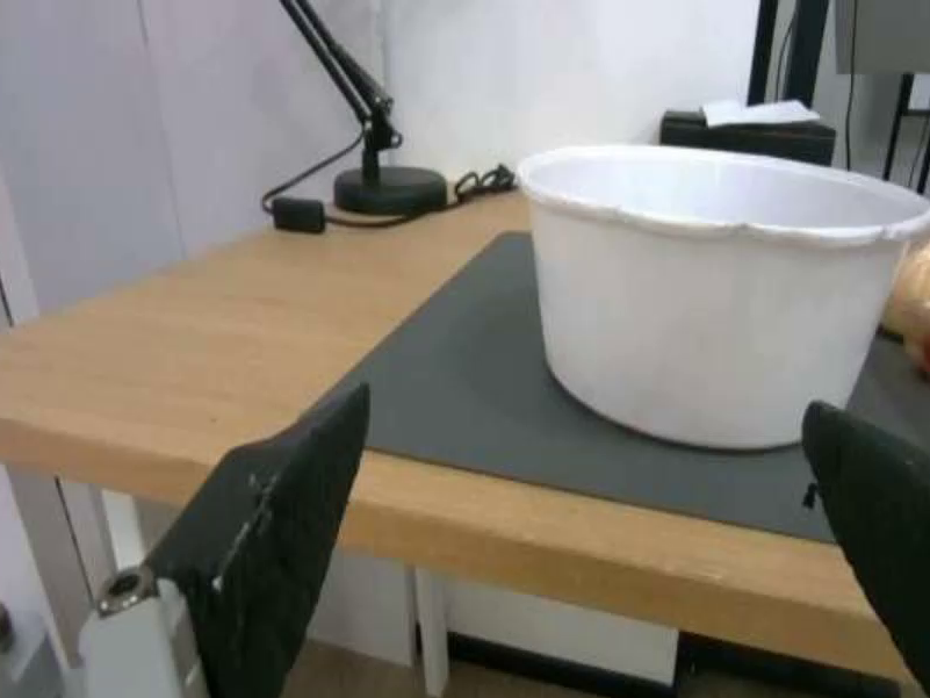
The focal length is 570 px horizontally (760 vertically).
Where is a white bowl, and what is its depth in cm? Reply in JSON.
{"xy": [713, 286], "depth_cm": 25.7}
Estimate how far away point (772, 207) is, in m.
0.408
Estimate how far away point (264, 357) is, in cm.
37.8
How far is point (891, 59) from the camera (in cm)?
165.2
